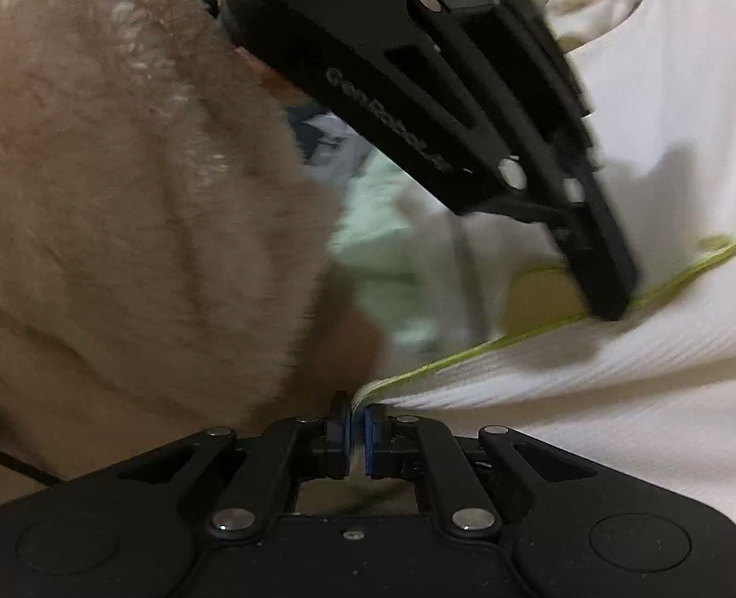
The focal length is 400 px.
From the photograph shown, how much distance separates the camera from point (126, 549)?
1.67 inches

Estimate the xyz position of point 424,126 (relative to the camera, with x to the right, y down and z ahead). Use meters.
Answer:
(0.012, -0.037, 0.082)

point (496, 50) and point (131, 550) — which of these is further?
point (496, 50)

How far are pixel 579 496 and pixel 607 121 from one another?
285 millimetres

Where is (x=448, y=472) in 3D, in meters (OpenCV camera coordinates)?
(0.016, 0.033, 0.072)

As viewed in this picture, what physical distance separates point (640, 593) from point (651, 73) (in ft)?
1.089

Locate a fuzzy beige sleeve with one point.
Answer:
[112,205]

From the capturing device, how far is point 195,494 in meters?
0.063

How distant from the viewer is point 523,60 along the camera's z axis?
10.4 cm

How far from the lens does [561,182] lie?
9.6 cm

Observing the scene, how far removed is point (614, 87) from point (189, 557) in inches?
14.32

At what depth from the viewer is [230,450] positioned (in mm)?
83

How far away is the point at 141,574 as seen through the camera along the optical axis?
0.126ft

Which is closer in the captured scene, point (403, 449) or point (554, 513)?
point (554, 513)

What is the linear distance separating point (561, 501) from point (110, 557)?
71mm

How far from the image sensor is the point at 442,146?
8.5 cm

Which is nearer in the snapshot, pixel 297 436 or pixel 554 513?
pixel 554 513

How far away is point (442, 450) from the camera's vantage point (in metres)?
0.082
